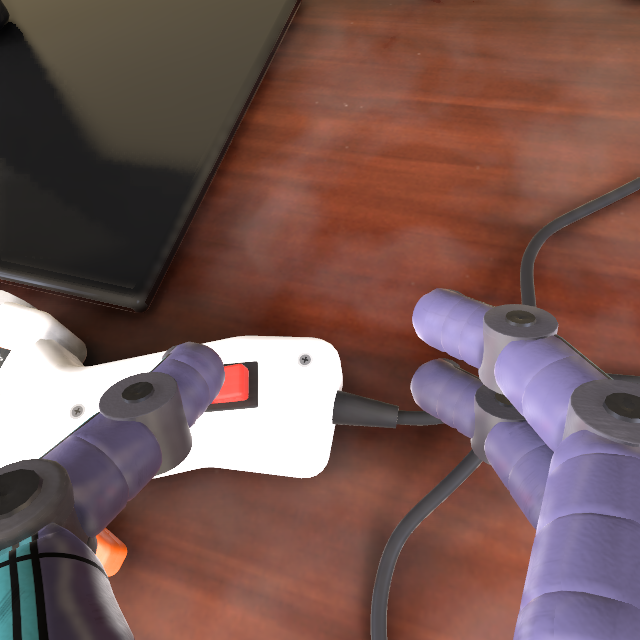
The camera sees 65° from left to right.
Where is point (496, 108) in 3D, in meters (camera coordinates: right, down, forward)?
(0.084, -0.100, 0.238)

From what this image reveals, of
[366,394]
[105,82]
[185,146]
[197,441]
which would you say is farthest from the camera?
[105,82]

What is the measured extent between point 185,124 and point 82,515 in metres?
0.22

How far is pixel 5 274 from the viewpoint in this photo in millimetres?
214

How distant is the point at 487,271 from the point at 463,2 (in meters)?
0.18

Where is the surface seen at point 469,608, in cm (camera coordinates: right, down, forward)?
(4.4, 8.4, 14.6)

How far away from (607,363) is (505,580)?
8.1cm

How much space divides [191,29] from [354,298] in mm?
193

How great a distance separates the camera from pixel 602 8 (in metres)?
0.26

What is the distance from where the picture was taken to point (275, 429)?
0.481 feet

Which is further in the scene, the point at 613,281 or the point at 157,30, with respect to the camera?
the point at 157,30

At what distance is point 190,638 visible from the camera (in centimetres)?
15.1

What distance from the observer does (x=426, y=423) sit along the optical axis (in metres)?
0.16

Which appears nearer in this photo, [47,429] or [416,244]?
[47,429]

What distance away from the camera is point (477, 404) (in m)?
0.08

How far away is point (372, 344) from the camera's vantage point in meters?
0.19

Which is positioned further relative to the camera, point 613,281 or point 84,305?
point 84,305

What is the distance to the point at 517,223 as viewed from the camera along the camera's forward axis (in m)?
0.21

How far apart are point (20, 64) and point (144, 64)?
77 millimetres

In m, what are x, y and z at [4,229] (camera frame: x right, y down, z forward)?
(-0.142, -0.041, 0.225)

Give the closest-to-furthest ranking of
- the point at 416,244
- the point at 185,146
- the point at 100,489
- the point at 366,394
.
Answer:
1. the point at 100,489
2. the point at 366,394
3. the point at 416,244
4. the point at 185,146

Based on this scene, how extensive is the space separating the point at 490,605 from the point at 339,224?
14.9cm

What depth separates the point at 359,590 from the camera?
5.97 inches
